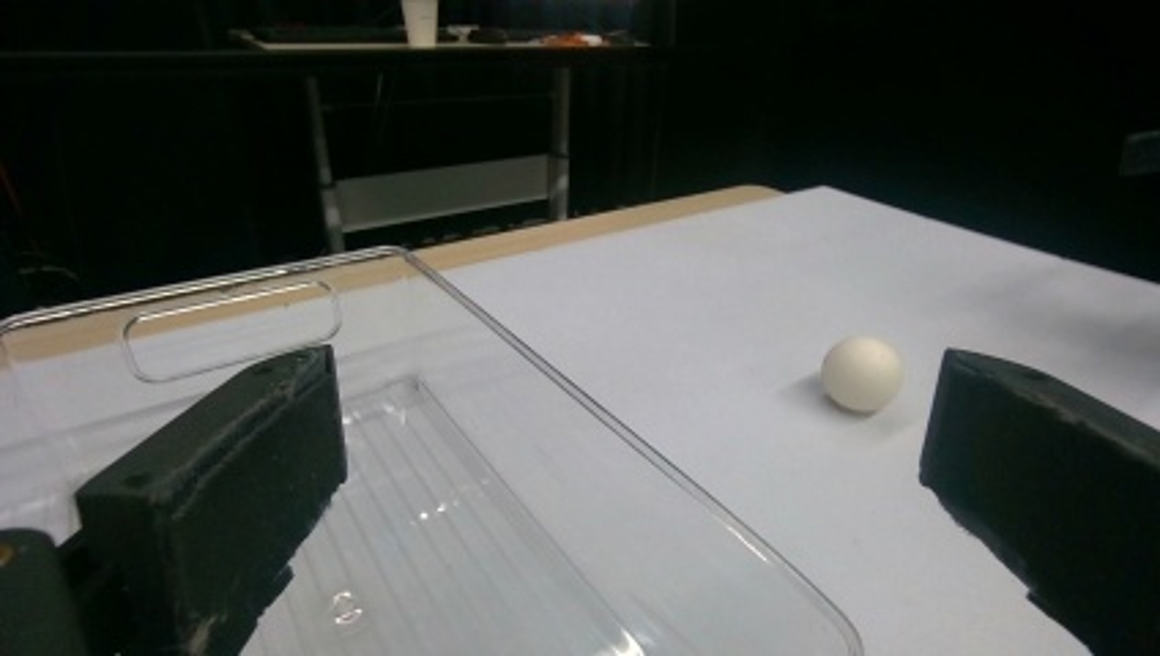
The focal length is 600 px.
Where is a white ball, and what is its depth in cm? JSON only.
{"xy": [863, 362], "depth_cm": 30.6}
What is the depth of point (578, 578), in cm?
22.7
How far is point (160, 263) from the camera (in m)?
1.28
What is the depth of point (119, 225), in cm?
122.3
